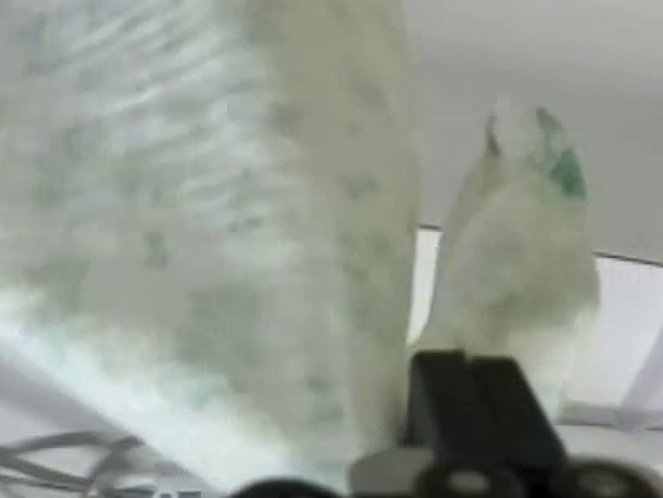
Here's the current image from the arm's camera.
If you measured from the camera, how much farther would the spot at pixel (654, 95) be than the spot at pixel (522, 463), in centimetres? Number only.

42.1

Find the depth of the spot at pixel (70, 432). Report lengths in centimetres. Number only.

56.1

How far is the spot at pixel (522, 463) from the spot at pixel (86, 493), in centimetres? Number only.

47.1

i need the depth for the spot at pixel (32, 419)
Report lengths in centimetres. Number only.

55.1

